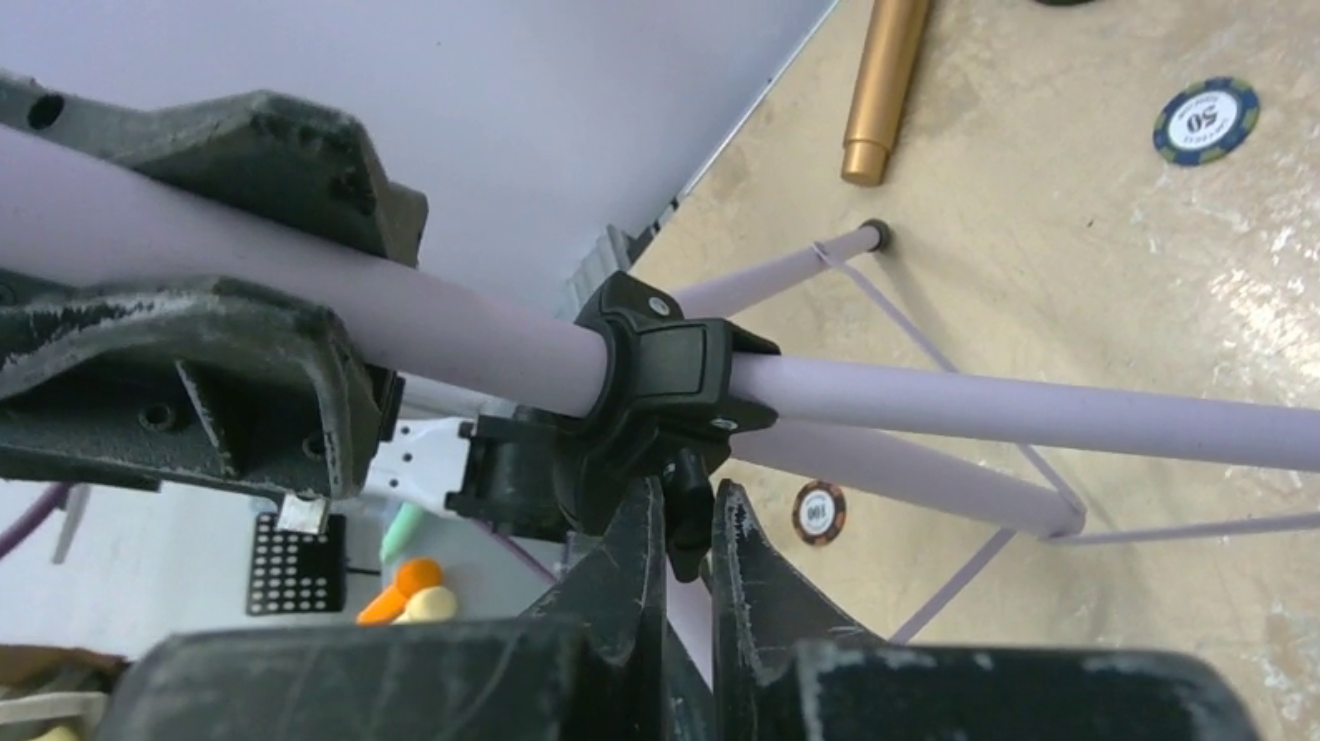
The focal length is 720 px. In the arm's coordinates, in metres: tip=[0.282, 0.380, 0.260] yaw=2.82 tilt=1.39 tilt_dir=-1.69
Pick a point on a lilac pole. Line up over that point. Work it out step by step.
Lilac pole: at (825, 391)
Going straight down, the gripper lands at: (1139, 655)
Offset right in the image ≈ 0.031 m, after correcting for the viewing angle (in raw pixels, the point is left of the landing spot)
Offset up in the image ≈ 0.024 m
Image right, in the arm's axes = (cos(yaw), sin(yaw)) = (cos(2.82), sin(2.82)) = (-0.949, 0.316)
Image up, in the arm's axes = (-sin(yaw), cos(yaw)) = (-0.316, -0.949)
Move = offset right × image right + offset up × image up = 0.031 × (-0.949, 0.316) + 0.024 × (-0.316, -0.949) = (-0.037, -0.013) m
New position = tip + move = (0.282, 0.380) + (-0.037, -0.013) = (0.245, 0.367) m
Length of the move = √((-0.037)² + (-0.013)²) = 0.039 m
Already lined up (within 0.02 m)? 0.039 ≥ 0.02, so no
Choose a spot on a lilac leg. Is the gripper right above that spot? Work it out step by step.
Lilac leg: at (87, 225)
Going straight down, the gripper lands at: (1139, 655)
Offset right in the image ≈ -0.008 m
Offset up in the image ≈ 0.025 m
Image right, in the arm's axes = (cos(yaw), sin(yaw)) = (cos(2.82), sin(2.82)) = (-0.949, 0.316)
Image up, in the arm's axes = (-sin(yaw), cos(yaw)) = (-0.316, -0.949)
Move = offset right × image right + offset up × image up = -0.008 × (-0.949, 0.316) + 0.025 × (-0.316, -0.949) = (0.000, -0.026) m
New position = tip + move = (0.282, 0.380) + (0.000, -0.026) = (0.282, 0.354) m
Length of the move = √(0.000² + (-0.026)²) = 0.026 m
Lined up (within 0.02 m)? 0.026 ≥ 0.02, so no
